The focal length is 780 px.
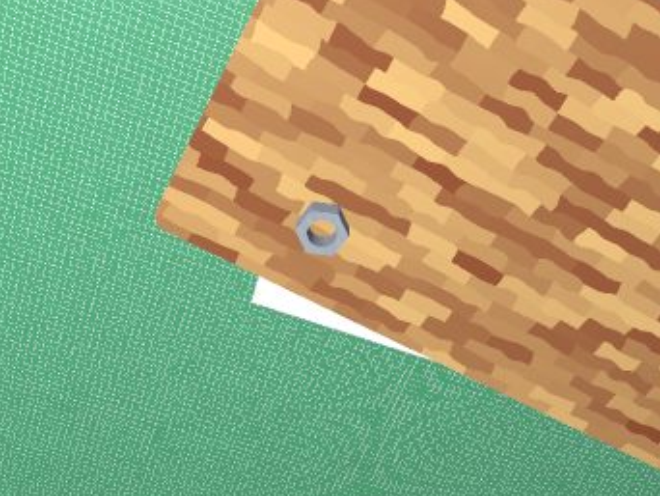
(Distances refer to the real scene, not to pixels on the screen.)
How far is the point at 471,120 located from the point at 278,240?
127mm

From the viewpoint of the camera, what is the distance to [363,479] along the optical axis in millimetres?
1378

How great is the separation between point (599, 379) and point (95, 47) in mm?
828

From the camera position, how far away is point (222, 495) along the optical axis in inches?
55.31

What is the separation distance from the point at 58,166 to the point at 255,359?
417 millimetres

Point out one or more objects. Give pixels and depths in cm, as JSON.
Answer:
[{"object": "nut", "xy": [319, 242], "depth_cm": 44.1}]

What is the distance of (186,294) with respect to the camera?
1225mm

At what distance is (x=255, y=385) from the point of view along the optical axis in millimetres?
1296

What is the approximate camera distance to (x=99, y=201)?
1162 millimetres

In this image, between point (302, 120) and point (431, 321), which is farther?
point (431, 321)

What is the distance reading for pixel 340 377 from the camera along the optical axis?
128.3cm

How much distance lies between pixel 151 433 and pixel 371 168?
3.410 ft

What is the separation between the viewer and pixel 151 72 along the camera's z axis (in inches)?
42.32

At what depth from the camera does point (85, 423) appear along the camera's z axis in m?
1.344

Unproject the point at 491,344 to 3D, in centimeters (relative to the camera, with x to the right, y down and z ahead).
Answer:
(9.9, 5.9, 47.6)

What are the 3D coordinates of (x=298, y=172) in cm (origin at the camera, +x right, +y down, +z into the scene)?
(-1.7, -4.1, 43.2)

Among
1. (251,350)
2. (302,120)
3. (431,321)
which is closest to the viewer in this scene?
(302,120)
